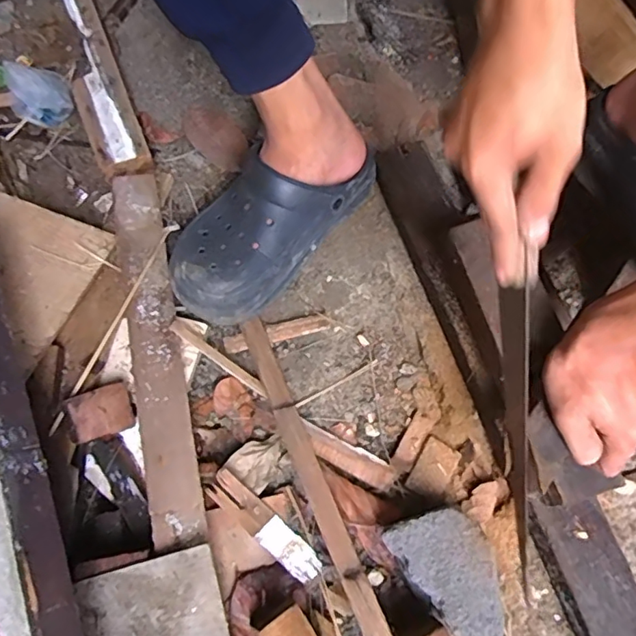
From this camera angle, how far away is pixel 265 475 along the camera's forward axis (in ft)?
1.716

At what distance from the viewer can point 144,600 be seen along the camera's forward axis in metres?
0.437

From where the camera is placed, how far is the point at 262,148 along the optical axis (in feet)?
1.791

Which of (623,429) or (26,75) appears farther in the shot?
(26,75)

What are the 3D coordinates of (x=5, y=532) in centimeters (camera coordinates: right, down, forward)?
(-22.1, 15.1, 38.7)

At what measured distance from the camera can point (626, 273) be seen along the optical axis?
473mm

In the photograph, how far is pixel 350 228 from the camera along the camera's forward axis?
62.8 centimetres

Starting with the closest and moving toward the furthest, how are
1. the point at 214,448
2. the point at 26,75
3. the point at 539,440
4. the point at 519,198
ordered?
the point at 519,198, the point at 539,440, the point at 214,448, the point at 26,75

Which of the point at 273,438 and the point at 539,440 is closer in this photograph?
the point at 539,440

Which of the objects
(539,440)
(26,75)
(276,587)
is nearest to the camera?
(539,440)

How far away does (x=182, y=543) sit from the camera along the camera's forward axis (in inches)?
18.42

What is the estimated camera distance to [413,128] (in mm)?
670

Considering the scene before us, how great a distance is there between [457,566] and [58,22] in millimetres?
773

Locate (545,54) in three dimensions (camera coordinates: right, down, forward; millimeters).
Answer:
(123, -142, 296)

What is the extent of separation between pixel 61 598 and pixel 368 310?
38.4 cm

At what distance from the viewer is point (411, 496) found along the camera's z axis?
0.546m

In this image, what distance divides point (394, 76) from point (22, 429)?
588 mm

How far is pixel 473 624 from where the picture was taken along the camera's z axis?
17.53 inches

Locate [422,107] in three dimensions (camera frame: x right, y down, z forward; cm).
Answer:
(13.1, -26.3, 68.6)

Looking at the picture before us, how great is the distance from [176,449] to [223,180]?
318 millimetres

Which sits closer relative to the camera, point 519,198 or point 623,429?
point 519,198

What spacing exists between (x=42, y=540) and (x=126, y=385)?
0.161 m

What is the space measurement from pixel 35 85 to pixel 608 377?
63.1 cm
